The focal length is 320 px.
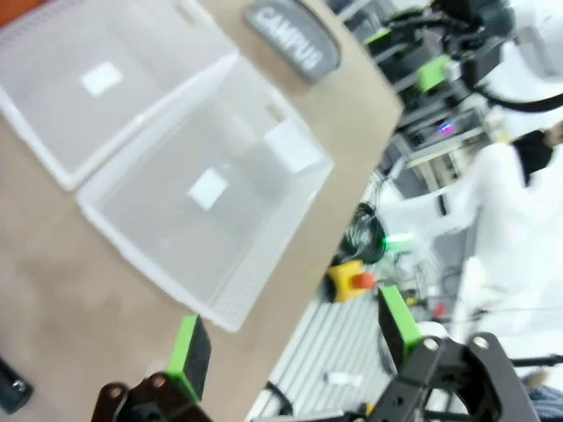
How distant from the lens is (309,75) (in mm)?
577

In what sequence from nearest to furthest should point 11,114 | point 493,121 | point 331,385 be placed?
point 11,114
point 331,385
point 493,121

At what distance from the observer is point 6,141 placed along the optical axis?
26.5 centimetres

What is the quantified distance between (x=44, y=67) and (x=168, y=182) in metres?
0.25

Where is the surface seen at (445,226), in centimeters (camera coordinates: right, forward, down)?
(40.4, 68.4, 2.0)

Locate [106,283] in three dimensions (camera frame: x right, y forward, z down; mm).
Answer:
(-193, 326, 75)

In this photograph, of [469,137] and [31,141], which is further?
[469,137]

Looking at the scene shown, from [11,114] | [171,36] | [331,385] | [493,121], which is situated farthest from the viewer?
[493,121]

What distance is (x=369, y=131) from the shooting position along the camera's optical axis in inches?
27.13

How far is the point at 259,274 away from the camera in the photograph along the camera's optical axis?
370 mm

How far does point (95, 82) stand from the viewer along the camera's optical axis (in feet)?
1.20

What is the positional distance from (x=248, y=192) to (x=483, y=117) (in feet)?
7.08

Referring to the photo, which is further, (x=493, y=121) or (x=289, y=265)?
(x=493, y=121)

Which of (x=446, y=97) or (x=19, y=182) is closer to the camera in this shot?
(x=19, y=182)

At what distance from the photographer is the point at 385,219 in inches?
31.31

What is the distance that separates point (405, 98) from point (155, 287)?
2.46 meters

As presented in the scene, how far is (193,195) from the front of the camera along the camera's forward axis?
442mm

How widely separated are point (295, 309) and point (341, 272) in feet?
0.60

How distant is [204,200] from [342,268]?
34.8 centimetres

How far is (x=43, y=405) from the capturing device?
231mm

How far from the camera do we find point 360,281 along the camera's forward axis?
0.65 m

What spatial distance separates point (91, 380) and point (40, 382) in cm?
6.1

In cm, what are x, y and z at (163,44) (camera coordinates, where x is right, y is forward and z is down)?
(-17.5, 42.8, -27.2)
